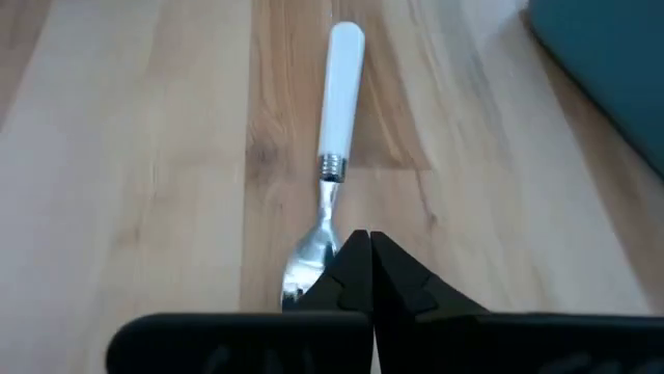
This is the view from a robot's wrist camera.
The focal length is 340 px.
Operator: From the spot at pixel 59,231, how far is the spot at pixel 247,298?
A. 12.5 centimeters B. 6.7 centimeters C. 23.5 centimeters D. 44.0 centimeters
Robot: B
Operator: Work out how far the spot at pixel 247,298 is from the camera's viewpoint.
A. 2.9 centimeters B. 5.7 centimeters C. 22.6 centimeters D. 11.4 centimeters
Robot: D
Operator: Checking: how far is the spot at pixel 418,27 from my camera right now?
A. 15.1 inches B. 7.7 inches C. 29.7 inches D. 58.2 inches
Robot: B
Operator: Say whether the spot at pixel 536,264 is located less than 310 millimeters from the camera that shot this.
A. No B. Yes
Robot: B
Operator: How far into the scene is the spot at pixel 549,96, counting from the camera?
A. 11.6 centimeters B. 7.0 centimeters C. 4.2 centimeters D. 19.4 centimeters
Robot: D
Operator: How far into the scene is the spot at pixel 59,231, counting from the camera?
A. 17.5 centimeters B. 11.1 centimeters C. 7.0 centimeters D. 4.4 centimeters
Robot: B
